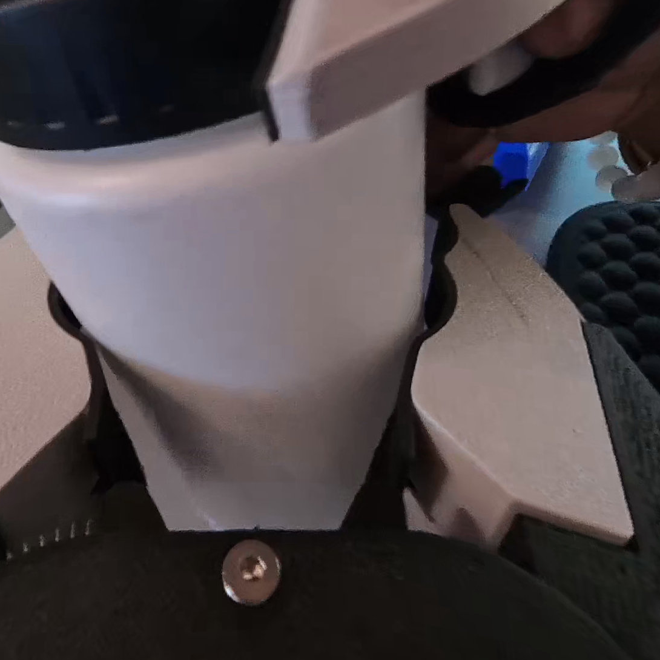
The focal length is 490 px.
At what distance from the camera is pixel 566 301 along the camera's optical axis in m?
0.098

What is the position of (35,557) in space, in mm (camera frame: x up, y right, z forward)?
(-23, -31, 52)

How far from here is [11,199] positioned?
0.056 m

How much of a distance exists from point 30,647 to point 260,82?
0.179ft

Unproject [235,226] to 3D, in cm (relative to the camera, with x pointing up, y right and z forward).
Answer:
(1.3, -1.2, 5.5)

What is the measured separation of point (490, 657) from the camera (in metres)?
0.053

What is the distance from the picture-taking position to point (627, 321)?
24.1 centimetres

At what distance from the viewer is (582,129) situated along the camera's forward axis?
0.155 m

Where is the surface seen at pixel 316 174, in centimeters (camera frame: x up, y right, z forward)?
(1.8, -0.2, 5.4)

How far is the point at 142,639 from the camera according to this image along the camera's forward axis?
0.161ft

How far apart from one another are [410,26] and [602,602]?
6.0 cm

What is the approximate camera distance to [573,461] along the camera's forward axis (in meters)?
0.074

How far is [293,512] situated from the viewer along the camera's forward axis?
11.1 centimetres

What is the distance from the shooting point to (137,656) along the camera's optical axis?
48 mm
